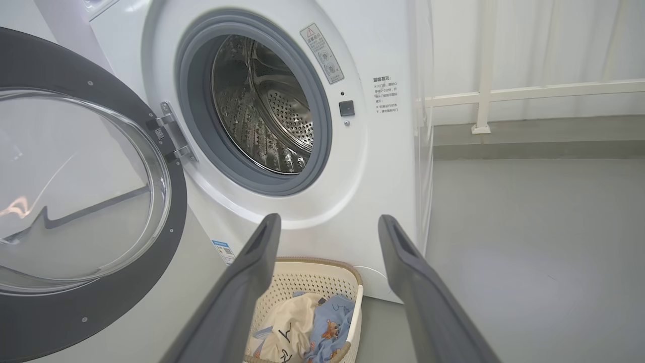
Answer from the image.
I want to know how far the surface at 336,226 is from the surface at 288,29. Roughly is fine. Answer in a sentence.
The distance of the surface at 336,226 from the surface at 288,29 is about 13 in.

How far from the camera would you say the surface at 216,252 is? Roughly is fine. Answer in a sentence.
Seen from the camera, the surface at 216,252 lies at a depth of 36 in.

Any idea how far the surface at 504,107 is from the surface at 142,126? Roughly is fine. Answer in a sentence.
The vector from the surface at 504,107 to the surface at 142,126 has a length of 54 in.

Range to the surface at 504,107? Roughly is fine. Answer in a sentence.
The distance between the lens and the surface at 504,107 is 44 in.

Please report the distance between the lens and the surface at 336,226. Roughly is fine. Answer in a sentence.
The estimated depth of the surface at 336,226 from the camera is 20 in.

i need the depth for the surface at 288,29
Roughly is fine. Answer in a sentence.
The surface at 288,29 appears at a camera distance of 14 in.

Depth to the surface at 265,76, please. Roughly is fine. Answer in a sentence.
The picture puts the surface at 265,76 at a depth of 30 in.

